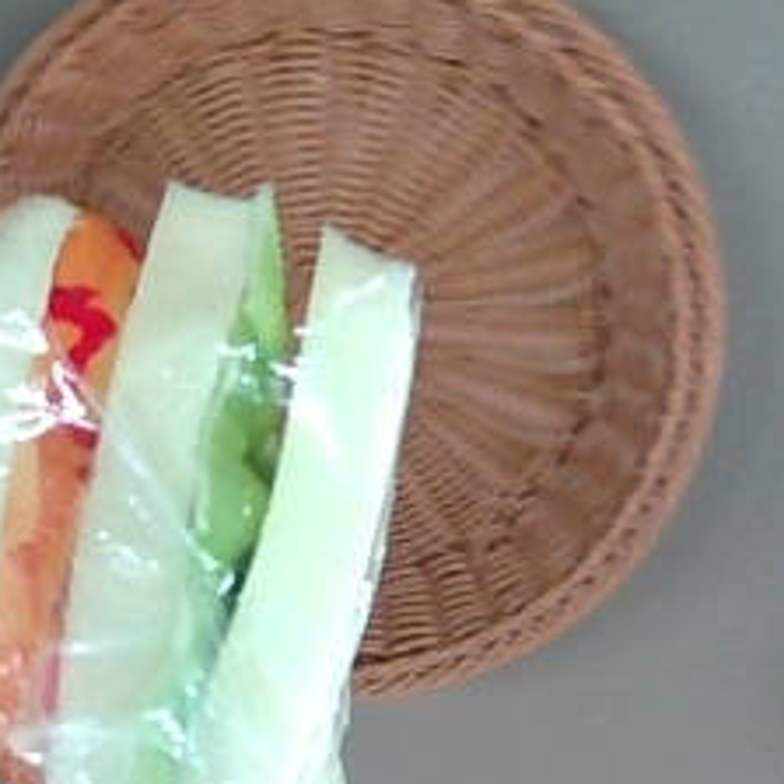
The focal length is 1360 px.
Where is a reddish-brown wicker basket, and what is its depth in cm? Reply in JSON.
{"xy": [428, 106], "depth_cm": 50.1}
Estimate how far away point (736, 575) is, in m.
0.562
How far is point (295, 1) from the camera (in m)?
0.481
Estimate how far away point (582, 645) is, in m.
0.589
